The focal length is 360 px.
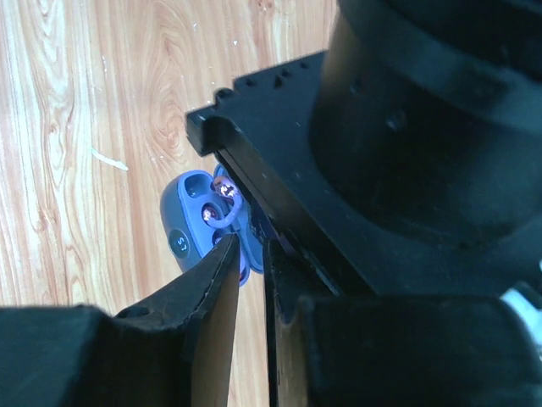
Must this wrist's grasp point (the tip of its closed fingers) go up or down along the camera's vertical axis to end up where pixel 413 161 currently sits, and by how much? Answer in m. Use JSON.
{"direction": "up", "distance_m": 0.024}

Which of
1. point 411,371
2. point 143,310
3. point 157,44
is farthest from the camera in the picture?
point 157,44

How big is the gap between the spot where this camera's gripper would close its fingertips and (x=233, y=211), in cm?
3.5

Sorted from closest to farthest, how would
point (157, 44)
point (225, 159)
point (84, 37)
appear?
point (225, 159), point (84, 37), point (157, 44)

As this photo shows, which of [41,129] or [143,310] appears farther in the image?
[41,129]

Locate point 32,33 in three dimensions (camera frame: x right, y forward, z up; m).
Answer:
(-0.181, 0.269, 0.129)

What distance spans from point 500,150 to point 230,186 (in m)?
0.138

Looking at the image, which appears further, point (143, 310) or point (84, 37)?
point (84, 37)

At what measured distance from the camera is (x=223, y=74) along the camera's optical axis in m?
0.336

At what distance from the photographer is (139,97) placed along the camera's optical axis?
302 millimetres

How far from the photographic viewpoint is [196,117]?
93mm

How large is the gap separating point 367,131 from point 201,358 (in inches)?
2.13

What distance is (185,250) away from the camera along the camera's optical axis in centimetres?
17.6

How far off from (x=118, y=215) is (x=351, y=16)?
0.905ft

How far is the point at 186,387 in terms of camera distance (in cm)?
6.3

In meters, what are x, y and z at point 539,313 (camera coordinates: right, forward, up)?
(0.052, 0.070, -0.021)

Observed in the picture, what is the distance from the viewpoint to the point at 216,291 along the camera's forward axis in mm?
90

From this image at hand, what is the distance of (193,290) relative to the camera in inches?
3.47

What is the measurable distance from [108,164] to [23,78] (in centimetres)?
8.6

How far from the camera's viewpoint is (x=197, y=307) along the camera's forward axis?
0.077 m

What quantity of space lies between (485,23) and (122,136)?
11.59 inches

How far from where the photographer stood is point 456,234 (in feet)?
0.230

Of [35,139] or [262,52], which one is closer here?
[35,139]

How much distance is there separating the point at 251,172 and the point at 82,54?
267 millimetres

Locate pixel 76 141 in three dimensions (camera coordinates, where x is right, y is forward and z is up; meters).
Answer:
(-0.152, 0.280, 0.049)

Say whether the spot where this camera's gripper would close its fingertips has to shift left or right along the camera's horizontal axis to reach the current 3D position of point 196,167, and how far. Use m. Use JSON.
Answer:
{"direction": "left", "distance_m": 0.058}

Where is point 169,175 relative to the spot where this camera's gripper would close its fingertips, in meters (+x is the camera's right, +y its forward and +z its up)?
(-0.079, 0.162, 0.042)
